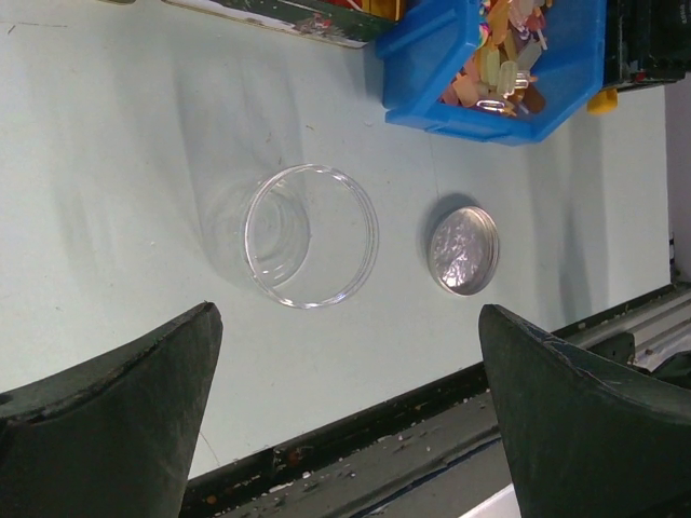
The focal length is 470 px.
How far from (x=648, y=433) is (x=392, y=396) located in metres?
0.374

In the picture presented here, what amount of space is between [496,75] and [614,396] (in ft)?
1.220

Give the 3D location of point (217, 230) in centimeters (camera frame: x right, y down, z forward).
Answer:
(-9.2, -2.0, 33.5)

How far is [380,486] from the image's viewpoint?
418 mm

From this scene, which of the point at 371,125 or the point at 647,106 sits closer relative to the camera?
the point at 371,125

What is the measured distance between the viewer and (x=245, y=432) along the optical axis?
354 mm

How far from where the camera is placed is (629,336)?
60.5 centimetres

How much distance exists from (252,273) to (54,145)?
0.490 ft

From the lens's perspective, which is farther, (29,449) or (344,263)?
(344,263)

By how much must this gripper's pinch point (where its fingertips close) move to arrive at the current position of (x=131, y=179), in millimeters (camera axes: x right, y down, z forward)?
(-140, -70, 155)

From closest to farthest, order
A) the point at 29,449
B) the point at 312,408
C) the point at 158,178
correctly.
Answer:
1. the point at 29,449
2. the point at 158,178
3. the point at 312,408

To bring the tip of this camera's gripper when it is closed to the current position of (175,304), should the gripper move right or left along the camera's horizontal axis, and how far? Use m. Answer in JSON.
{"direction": "left", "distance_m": 0.118}

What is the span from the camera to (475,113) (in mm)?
380

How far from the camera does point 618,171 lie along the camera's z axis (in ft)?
1.910

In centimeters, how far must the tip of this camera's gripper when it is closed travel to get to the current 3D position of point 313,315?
23.2

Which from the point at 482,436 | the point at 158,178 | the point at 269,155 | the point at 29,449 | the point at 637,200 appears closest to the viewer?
the point at 29,449

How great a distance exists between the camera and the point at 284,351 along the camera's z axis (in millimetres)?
366

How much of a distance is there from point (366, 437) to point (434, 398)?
86 millimetres

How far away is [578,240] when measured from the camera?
549mm

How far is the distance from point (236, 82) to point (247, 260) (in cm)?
12.9

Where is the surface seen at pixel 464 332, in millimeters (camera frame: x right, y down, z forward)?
(120, 74, 464)

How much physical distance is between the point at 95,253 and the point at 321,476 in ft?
0.817

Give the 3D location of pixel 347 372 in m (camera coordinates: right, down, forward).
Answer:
(0.001, 0.097, 0.397)

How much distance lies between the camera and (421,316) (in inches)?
17.11

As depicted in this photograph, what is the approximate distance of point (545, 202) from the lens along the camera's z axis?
515 millimetres

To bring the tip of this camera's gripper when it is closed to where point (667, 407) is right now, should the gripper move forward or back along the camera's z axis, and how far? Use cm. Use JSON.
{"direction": "back", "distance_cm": 8.3}

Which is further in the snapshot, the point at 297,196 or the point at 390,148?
the point at 390,148
